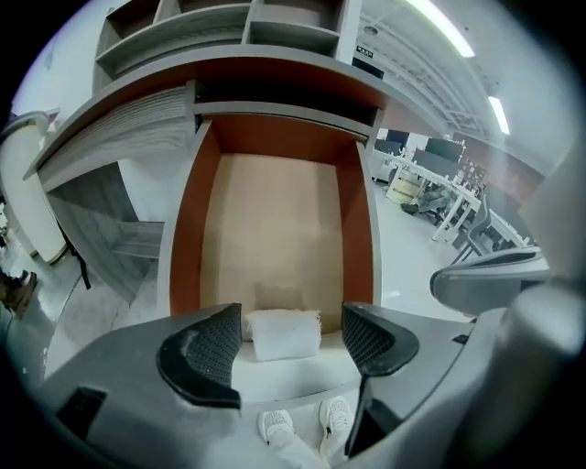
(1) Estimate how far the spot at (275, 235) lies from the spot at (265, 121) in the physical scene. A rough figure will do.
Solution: ~5 in
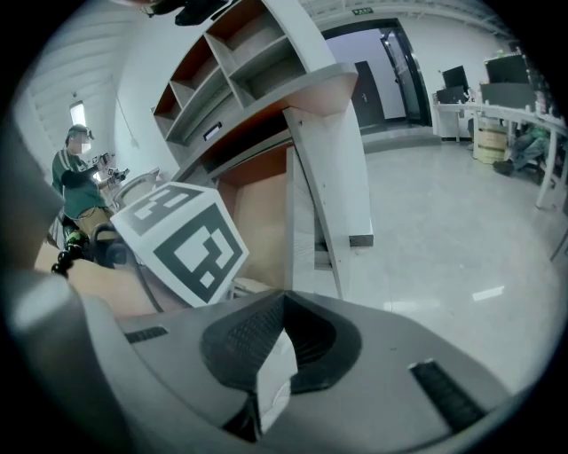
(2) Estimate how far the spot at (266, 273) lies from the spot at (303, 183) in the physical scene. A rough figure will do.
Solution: ~6 in
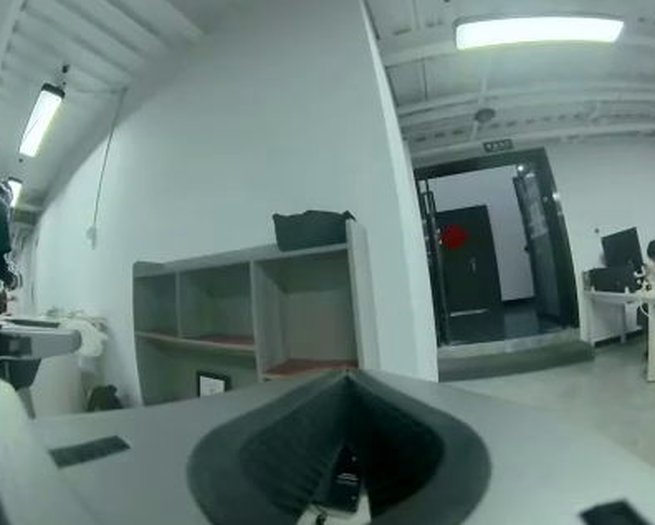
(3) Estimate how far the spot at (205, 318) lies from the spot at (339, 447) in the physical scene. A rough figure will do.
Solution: ~32 in
